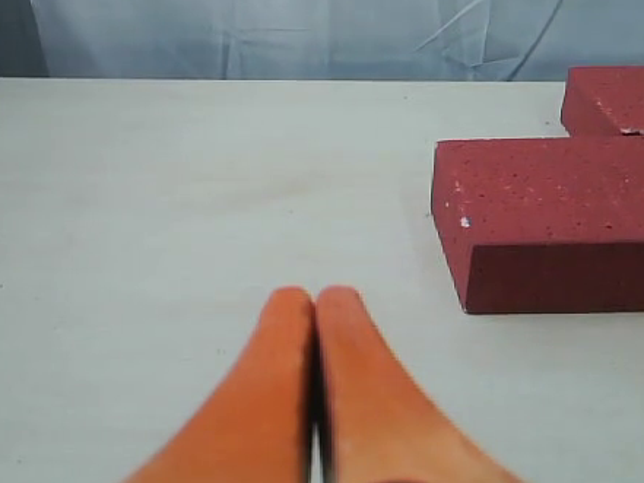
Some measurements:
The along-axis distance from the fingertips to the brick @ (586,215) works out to 26.6 cm.
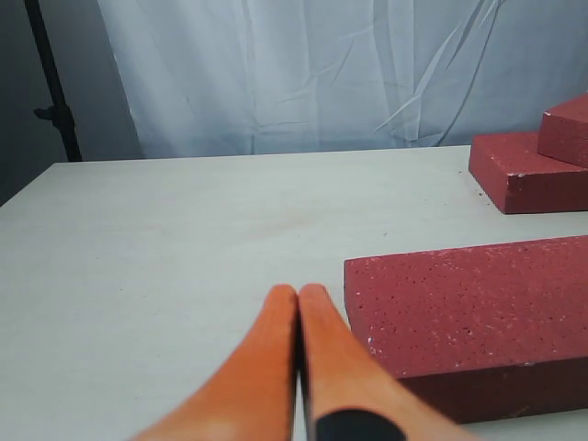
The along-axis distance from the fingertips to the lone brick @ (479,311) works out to 16.0 cm.
